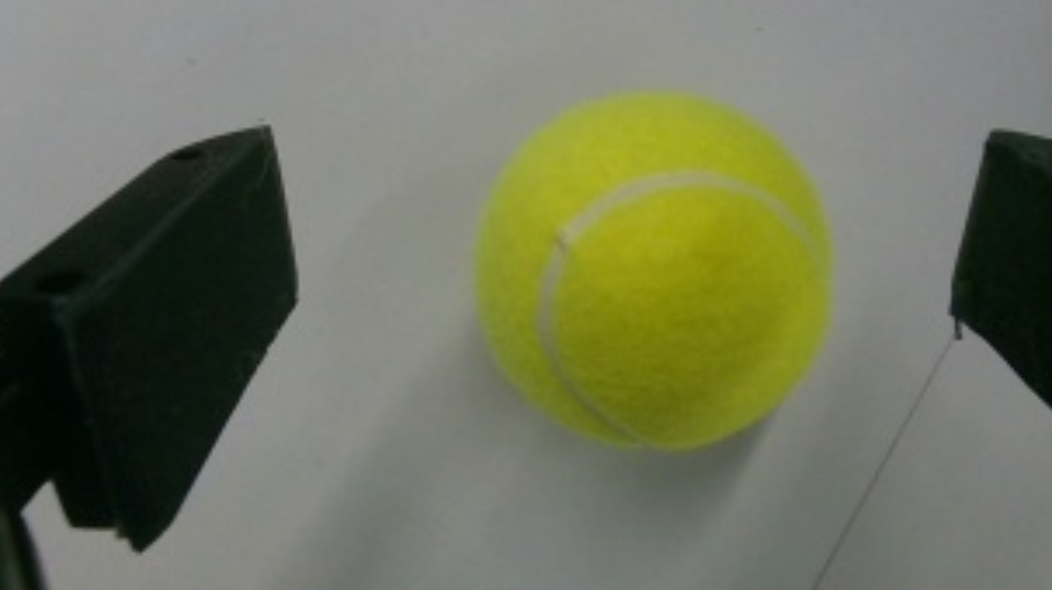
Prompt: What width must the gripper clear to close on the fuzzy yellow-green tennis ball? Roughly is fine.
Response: My estimate is 6 centimeters.

